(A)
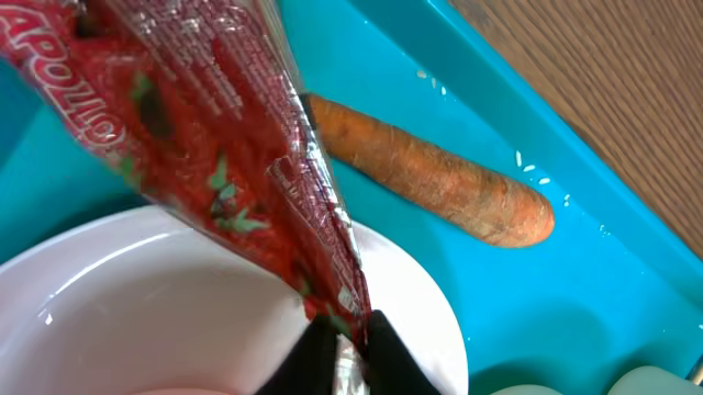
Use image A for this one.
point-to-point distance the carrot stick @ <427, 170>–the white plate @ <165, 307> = 10.0 cm
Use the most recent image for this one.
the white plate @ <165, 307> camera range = 12.0 cm
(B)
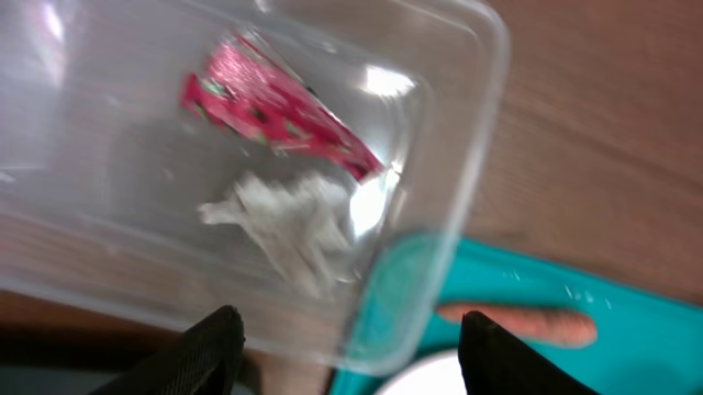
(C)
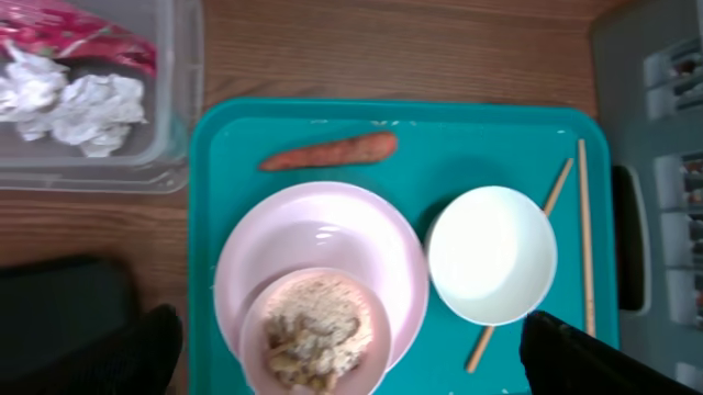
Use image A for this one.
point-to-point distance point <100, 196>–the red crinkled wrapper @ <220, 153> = 4.9 cm
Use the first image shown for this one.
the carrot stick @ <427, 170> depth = 11.9 cm
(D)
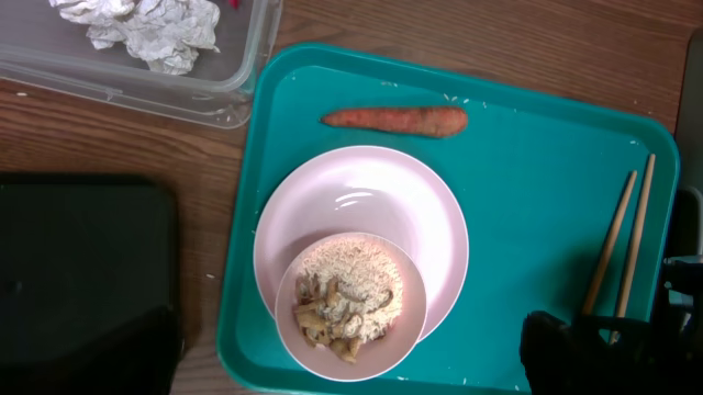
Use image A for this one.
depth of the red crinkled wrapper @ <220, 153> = 9.1 cm
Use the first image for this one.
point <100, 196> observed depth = 10.9 cm
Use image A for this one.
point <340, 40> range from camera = 12.2 cm
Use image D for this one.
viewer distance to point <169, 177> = 30.0 cm
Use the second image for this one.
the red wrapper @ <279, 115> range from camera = 22.3 cm
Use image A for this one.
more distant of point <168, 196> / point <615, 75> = point <615, 75>
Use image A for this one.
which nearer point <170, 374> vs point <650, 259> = point <170, 374>
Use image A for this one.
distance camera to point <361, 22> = 12.3 cm
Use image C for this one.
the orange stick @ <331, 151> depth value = 31.3 cm
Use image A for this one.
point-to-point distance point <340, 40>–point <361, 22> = 1.0 cm
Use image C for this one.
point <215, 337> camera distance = 31.1 cm
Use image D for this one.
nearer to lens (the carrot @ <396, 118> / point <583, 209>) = the carrot @ <396, 118>
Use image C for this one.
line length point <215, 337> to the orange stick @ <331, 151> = 19.1 cm
